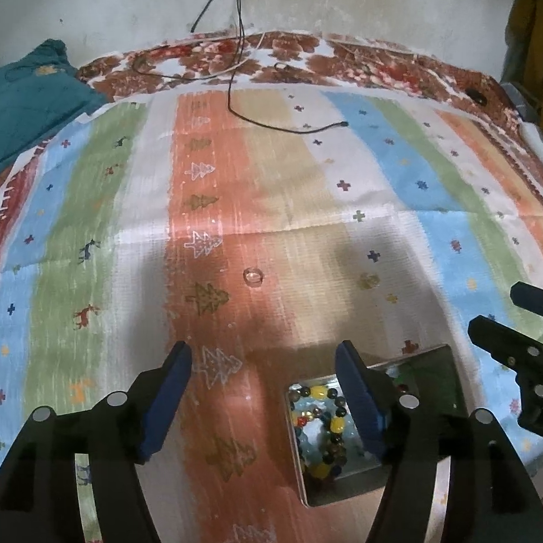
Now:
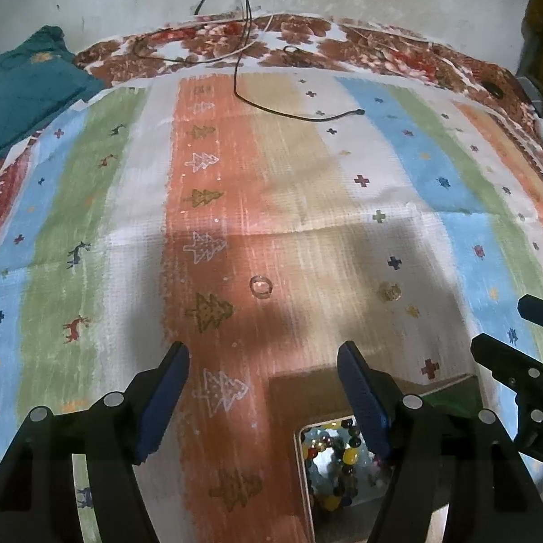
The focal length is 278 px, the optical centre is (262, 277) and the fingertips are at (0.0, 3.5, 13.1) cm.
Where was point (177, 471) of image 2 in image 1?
[176, 438]
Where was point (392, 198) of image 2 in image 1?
[372, 199]
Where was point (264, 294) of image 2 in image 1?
[256, 283]
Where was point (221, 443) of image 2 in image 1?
[217, 413]
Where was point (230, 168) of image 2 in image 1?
[225, 176]
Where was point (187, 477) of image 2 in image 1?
[186, 445]
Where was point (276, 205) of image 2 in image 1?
[266, 208]
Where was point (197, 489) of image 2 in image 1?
[195, 457]
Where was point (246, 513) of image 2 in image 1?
[242, 483]
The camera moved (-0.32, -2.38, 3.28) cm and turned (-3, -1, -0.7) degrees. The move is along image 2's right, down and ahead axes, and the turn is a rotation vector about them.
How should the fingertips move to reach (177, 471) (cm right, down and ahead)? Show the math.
Same point in image 1: (176, 438)
Lens distortion: too large to triangulate
Depth by eye ≈ 16.6 cm
Right of the camera ≈ -6.5 cm
Down from the camera ≈ 14.7 cm
Offset = (right, down, depth) − fingertips = (-6.5, 14.7, 16.6) − (0.0, 3.5, 13.1) = (-6.5, 11.2, 3.5) cm
Is that point where the fingertips would close? no
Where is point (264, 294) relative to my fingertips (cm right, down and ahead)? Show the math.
Same point in image 1: (256, 283)
Lens distortion: small
Without the rotation = (256, 283) rotated by (3, 1, 0.7) degrees = (261, 268)
Shift in y = 268 − 294 = -26 px
Pixels from centre = 268 − 277 = -9 px
Depth = (focal length × move down − pixels from centre × move ahead) ÷ shift = (278 × (-2.38) − (-9) × 3.28) ÷ (-26) = (-661.64 − (-29.52)) ÷ (-26) = -632.12 ÷ (-26) = 24.3 cm
Right of the camera = (x − centre x) × depth ÷ focal length = (264 − 262) × 24.3 ÷ 278 = 0.2 cm
Down from the camera = (y − centre y) × depth ÷ focal length = (294 − 277) × 24.3 ÷ 278 = 1.5 cm
Offset = (right, down, depth) − fingertips = (0.2, 1.5, 24.3) − (0.0, 3.5, 13.1) = (0.2, -2.0, 11.2) cm
Is that point where the fingertips would close? no
